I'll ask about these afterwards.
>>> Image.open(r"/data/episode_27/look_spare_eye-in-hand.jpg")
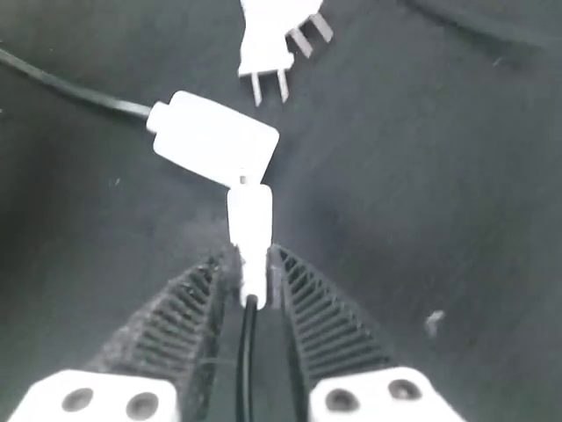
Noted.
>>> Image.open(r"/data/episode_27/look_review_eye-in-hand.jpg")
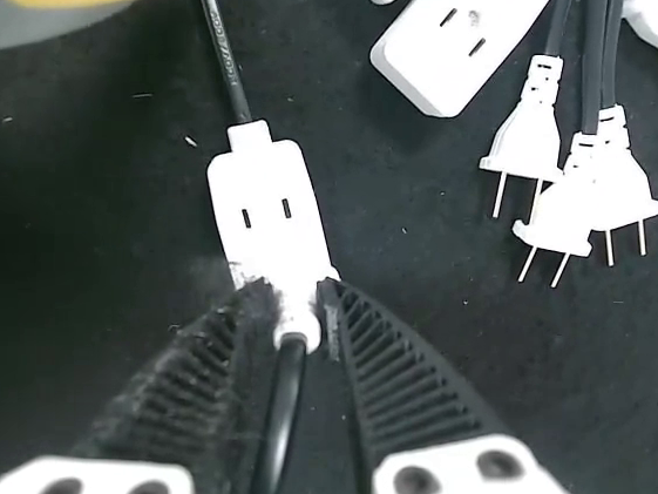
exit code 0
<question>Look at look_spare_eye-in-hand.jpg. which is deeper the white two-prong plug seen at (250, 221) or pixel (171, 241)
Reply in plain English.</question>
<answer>Pixel (171, 241).</answer>
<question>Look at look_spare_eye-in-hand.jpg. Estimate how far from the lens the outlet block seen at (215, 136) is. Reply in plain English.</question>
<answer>The camera is 170 mm from the outlet block seen at (215, 136).</answer>
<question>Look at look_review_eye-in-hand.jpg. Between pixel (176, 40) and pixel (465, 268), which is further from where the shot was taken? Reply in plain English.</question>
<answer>Farther: pixel (465, 268)</answer>
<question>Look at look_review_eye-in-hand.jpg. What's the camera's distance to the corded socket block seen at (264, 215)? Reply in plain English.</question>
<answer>153 mm, roughly.</answer>
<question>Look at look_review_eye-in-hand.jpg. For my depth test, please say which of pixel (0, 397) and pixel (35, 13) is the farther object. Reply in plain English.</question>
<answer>That would be pixel (0, 397).</answer>
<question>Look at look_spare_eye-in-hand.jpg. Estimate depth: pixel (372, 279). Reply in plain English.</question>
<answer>It's roughly 206 mm from the lens.</answer>
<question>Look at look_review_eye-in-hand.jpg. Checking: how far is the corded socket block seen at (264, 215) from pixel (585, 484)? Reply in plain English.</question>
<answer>Roughly 168 mm.</answer>
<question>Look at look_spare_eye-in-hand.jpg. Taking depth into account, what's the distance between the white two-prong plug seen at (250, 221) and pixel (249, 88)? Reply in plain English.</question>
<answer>80 mm or so.</answer>
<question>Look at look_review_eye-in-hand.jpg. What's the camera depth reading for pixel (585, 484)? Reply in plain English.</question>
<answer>I'd estimate 213 mm.</answer>
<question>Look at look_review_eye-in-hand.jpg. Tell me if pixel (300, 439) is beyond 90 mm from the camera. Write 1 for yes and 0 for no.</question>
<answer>1</answer>
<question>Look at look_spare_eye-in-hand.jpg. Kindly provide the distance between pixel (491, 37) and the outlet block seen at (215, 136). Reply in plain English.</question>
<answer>~152 mm</answer>
